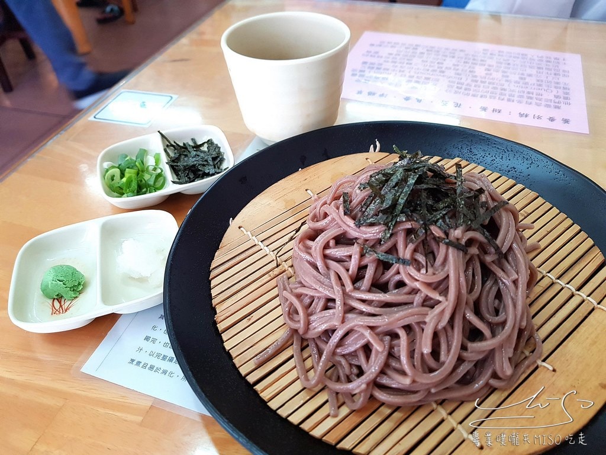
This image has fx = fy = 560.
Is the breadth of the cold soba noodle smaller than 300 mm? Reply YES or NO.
YES
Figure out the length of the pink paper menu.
about 206 mm
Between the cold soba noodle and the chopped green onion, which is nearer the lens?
the cold soba noodle
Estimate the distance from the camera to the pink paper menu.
about 482 mm
